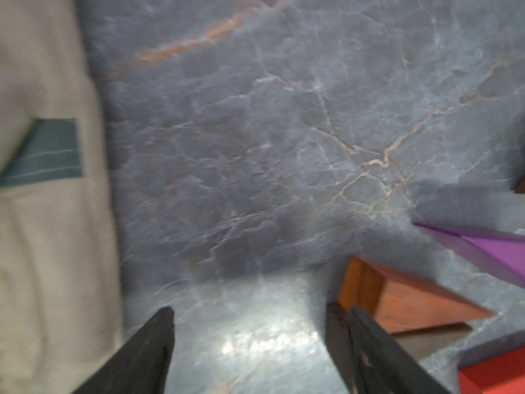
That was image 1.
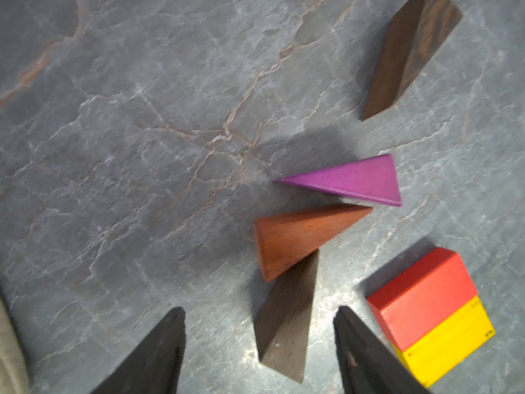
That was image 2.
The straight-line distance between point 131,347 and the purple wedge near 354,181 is 152 millimeters.
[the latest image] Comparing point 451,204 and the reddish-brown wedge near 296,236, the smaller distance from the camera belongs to the reddish-brown wedge near 296,236.
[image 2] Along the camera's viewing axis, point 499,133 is 155 millimeters out.
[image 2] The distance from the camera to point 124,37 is 120 millimeters.
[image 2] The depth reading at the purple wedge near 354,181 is 111 millimeters.
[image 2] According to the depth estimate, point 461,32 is 149 millimeters from the camera.
